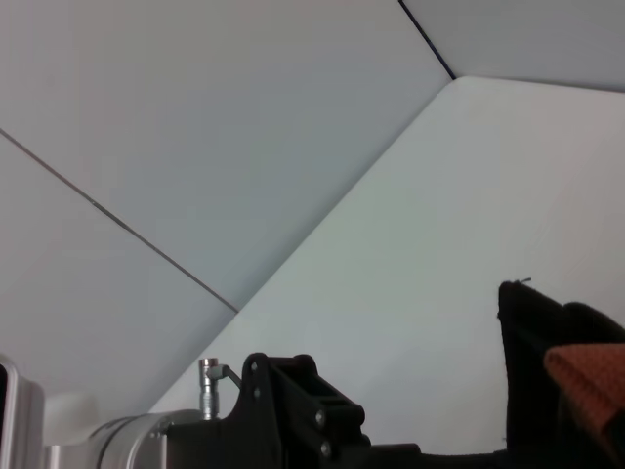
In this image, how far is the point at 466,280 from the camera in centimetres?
50.0

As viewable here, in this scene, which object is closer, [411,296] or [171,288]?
[411,296]

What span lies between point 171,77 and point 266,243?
224mm

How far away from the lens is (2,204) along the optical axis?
1.931 ft

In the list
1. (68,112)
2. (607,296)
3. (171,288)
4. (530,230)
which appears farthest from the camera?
(171,288)

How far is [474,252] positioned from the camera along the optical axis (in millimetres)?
515

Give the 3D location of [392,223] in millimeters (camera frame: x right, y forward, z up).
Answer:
(77, 626, 14)

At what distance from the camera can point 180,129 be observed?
0.64 meters

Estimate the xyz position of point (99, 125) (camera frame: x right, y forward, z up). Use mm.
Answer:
(-223, 605, 112)

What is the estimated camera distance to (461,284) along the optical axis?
0.50 metres

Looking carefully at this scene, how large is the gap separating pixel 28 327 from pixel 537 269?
51.6 centimetres

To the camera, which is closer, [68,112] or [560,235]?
[560,235]

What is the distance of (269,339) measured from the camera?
0.65m

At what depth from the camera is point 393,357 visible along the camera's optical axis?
506 mm

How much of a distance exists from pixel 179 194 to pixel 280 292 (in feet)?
0.53

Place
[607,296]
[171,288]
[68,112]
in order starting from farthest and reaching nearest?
[171,288] → [68,112] → [607,296]

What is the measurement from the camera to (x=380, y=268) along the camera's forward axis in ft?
1.94

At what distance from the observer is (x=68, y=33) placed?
56.7cm

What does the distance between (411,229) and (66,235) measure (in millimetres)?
359

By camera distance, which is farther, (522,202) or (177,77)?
(177,77)

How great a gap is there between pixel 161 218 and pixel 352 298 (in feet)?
0.77

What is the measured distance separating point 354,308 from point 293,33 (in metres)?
0.32

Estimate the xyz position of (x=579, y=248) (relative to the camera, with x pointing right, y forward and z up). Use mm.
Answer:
(193, 442, -9)
